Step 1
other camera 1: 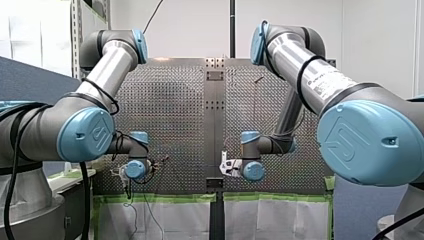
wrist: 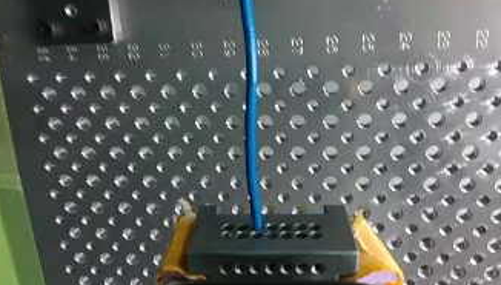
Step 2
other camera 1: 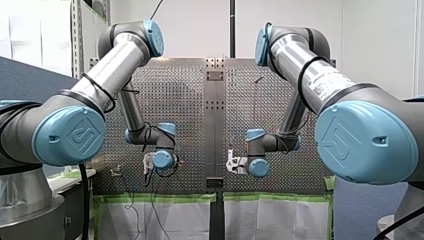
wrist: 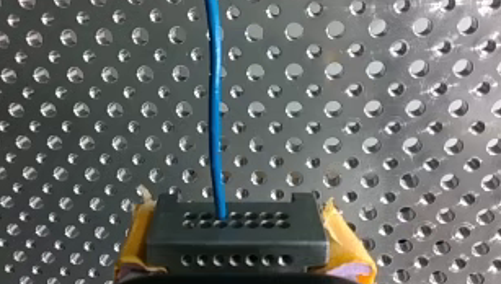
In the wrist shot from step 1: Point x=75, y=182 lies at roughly 0.320 metres from the camera.
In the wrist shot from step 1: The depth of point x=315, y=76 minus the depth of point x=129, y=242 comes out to -0.054 metres.
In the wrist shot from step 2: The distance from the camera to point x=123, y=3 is 0.251 metres.
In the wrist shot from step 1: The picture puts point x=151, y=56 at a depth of 0.286 metres.
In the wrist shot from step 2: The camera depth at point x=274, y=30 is 0.247 metres.
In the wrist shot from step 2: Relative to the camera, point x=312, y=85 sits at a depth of 0.256 metres.
